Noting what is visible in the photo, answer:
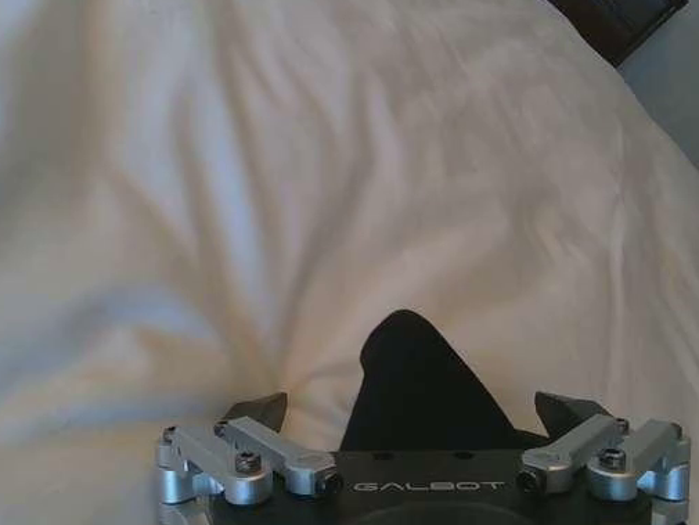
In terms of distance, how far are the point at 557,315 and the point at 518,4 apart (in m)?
0.819

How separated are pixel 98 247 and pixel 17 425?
0.207ft

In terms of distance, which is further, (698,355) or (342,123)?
(698,355)

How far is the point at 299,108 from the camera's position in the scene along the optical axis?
11.55 inches

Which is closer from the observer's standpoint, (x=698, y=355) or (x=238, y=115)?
(x=238, y=115)

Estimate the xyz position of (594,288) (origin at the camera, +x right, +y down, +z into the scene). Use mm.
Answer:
(175, 19, 379)

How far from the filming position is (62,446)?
140 millimetres

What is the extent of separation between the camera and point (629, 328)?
0.372 meters

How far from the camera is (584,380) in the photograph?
29.7 centimetres

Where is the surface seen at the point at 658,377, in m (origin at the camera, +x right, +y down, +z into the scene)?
(0.216, 0.080, 0.367)

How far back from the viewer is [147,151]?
21.8cm

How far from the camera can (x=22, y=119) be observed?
187 mm

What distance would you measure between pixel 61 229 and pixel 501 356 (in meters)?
0.201

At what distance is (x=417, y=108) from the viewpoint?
1.253 ft

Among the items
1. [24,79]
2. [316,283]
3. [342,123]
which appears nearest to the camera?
[24,79]

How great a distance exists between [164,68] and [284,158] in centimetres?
6.4

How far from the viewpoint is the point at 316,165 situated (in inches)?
10.89
